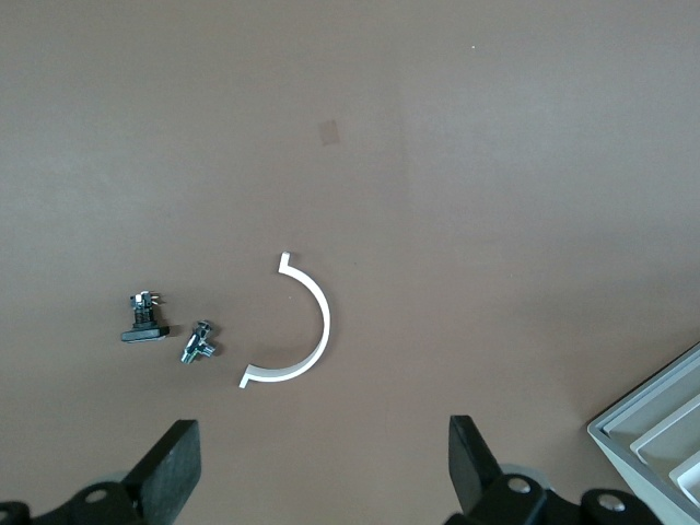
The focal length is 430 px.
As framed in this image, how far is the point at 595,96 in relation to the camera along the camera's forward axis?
1.821ft

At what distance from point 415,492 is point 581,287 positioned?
388mm

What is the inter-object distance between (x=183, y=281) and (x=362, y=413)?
1.026ft

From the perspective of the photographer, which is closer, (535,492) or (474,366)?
(535,492)

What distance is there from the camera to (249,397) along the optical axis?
0.601m

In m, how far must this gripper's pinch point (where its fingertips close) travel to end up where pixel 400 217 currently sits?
0.432

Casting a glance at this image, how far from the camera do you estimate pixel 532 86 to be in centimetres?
55.0

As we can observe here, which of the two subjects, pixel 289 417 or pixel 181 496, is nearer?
pixel 181 496

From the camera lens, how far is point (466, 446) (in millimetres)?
126

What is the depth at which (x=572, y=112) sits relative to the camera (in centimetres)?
55.7

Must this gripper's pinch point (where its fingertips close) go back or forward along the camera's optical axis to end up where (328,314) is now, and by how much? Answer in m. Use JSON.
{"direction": "forward", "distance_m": 0.411}

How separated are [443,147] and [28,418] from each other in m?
0.686

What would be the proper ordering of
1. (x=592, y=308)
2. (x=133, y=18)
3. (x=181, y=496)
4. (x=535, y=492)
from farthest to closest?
(x=592, y=308) > (x=133, y=18) > (x=181, y=496) > (x=535, y=492)

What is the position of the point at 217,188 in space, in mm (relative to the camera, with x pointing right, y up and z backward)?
(-179, 103, -555)

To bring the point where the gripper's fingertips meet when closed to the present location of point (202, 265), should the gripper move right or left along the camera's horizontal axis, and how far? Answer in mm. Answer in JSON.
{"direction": "left", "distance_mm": 192}

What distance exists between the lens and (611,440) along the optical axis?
58.6 centimetres

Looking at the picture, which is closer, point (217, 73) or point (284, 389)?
point (217, 73)

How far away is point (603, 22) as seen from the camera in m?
0.541

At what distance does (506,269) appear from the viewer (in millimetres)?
587

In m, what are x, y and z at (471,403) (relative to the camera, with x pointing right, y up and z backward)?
(0.172, -0.198, -0.615)

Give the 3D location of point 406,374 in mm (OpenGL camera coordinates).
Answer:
(75, -153, -605)

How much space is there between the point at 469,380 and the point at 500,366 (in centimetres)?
4.8

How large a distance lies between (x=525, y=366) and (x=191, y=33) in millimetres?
632

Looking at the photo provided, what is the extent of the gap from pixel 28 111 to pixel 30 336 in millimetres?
297

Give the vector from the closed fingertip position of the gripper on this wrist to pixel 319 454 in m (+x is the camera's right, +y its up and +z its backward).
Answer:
(-0.039, -0.212, -0.454)

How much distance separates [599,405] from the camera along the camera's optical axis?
2.041ft

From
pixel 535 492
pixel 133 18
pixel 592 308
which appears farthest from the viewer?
pixel 592 308
